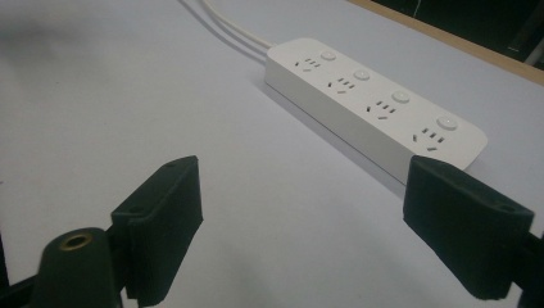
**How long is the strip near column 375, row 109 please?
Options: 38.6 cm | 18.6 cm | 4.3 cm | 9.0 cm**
18.6 cm

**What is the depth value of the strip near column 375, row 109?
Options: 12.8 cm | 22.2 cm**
22.2 cm

